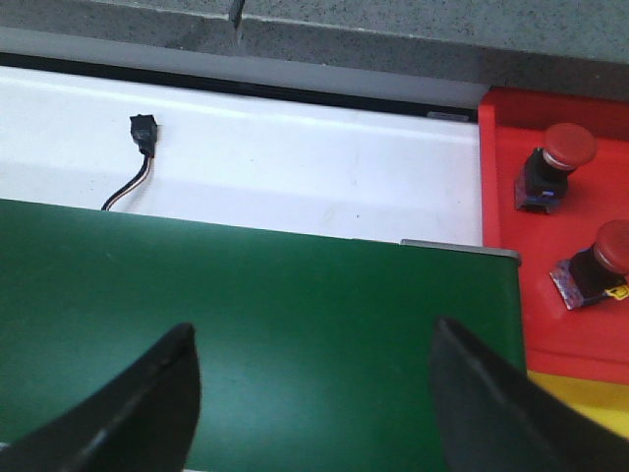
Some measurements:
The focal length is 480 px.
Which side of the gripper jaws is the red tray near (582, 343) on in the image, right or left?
Right.
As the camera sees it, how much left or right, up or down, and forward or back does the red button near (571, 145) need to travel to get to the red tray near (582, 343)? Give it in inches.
Right by 0.4 inches, down by 5.7 inches, forward by 0.1 inches.
